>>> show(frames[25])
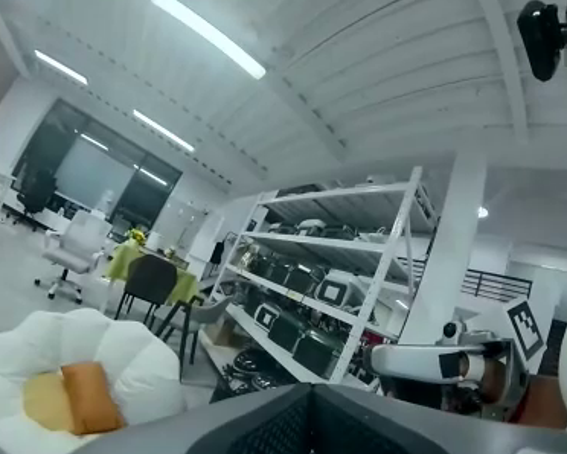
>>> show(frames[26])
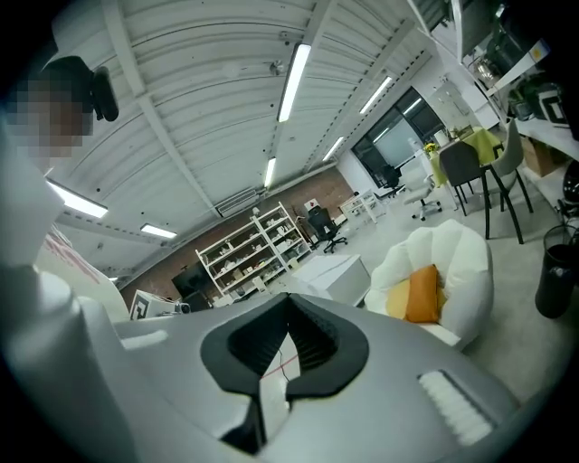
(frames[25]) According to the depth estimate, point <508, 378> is 12 cm from the camera.
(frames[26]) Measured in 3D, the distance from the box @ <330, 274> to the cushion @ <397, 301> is 64 cm.
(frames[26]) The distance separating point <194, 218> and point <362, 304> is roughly 436 cm.
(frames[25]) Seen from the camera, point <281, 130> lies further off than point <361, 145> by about 47 cm.
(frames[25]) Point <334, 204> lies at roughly 198 cm from the camera.
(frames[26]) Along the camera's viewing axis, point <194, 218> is 355 cm out.
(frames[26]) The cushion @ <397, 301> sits 65 cm from the camera.
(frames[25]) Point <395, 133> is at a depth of 221 cm.
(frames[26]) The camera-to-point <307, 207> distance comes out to 469 cm.
